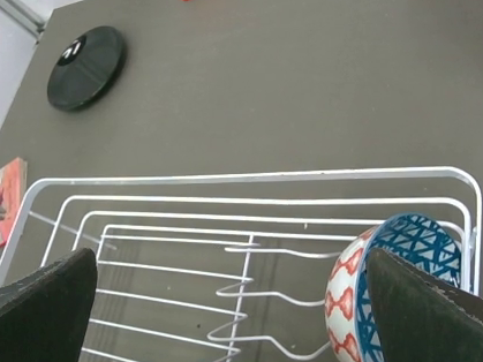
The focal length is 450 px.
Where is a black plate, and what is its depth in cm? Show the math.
Position in the image: (89, 66)
Edges: (57, 108), (115, 30)
Apparent size = sqrt((115 - 57)**2 + (108 - 30)**2) = 97 px
Real size ~ 14.5 cm
Depth = focal length * real size / apparent size = 450 * 14.5 / 97 = 67.3 cm
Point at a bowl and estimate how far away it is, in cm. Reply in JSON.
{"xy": [415, 238], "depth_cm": 28.4}
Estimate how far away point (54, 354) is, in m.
0.114
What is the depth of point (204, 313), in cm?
42.8
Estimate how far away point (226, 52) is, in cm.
56.1
